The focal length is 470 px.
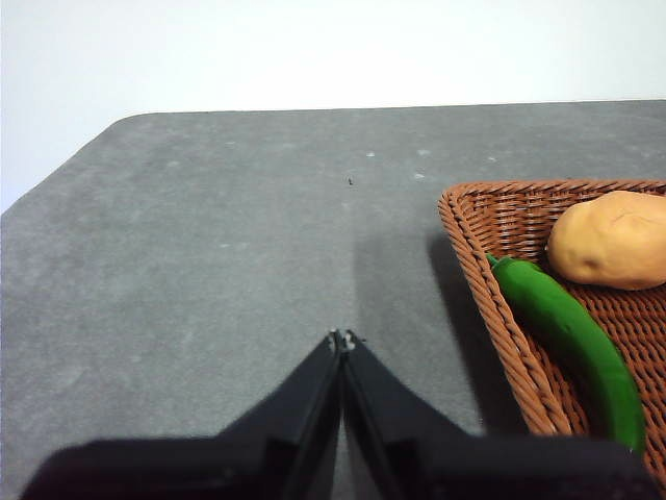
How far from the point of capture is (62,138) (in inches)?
29.89

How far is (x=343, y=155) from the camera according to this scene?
0.584 m

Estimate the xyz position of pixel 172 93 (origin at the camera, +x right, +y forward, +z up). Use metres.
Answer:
(-0.260, 0.734, 0.243)

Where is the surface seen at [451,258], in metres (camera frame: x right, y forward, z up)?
(0.091, 0.388, -0.007)

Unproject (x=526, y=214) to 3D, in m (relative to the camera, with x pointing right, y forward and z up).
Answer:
(0.141, 0.360, 0.028)

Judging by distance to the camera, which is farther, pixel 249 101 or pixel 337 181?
pixel 249 101

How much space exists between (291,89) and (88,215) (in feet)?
1.281

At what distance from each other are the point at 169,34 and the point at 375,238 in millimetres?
494

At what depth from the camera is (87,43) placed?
69.1 cm

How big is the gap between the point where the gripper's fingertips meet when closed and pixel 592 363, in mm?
172

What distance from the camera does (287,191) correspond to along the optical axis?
1.645ft

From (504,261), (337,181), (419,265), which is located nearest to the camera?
(504,261)

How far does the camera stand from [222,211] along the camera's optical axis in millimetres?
461

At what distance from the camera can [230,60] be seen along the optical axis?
0.713m

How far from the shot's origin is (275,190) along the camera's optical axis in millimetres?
504

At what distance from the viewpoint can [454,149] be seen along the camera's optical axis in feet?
1.956

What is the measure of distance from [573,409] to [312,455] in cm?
20.8

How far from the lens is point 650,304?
0.312 meters

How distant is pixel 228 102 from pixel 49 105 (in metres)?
0.273

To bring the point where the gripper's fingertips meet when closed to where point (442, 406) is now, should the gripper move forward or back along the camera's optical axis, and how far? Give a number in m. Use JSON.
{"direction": "forward", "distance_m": 0.140}

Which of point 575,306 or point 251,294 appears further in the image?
point 251,294

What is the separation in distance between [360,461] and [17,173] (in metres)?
0.883

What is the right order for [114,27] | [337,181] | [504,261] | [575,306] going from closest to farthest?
[575,306] < [504,261] < [337,181] < [114,27]

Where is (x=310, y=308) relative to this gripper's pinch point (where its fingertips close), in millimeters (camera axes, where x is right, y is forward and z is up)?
(-22, 212, -12)

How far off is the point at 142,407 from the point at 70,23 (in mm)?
644

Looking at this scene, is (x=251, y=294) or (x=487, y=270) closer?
(x=487, y=270)

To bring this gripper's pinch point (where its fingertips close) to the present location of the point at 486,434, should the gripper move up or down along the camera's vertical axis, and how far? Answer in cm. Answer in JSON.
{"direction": "down", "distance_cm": 6.6}
